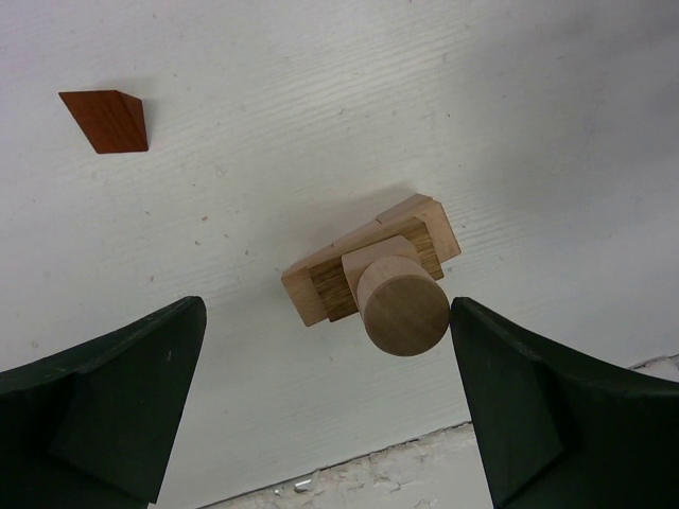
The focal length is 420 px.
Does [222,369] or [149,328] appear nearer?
[149,328]

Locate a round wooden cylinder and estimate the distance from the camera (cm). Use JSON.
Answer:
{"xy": [403, 310], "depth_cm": 13.5}

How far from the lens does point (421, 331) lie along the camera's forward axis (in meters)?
0.137

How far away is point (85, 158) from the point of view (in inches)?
9.22

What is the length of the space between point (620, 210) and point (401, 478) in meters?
0.227

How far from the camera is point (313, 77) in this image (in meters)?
0.231

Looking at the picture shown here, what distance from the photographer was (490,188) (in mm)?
248

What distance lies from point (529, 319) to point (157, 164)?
0.249 meters

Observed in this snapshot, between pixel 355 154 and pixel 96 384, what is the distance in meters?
0.187

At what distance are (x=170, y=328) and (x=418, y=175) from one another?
0.170 metres

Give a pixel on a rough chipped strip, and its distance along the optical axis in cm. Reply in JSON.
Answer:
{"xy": [424, 472], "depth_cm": 28.4}

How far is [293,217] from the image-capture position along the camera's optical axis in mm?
246

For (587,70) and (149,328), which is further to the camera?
(587,70)

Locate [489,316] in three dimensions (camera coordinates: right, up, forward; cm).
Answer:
(4.2, -1.7, 12.0)

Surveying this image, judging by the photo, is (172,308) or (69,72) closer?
(172,308)

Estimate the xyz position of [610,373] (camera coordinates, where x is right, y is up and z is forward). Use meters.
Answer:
(0.051, -0.022, 0.079)

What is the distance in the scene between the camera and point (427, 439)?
0.281m

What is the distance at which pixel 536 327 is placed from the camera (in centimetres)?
27.0

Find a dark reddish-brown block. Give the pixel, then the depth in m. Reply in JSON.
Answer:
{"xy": [104, 120], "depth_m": 0.216}

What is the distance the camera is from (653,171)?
0.251m
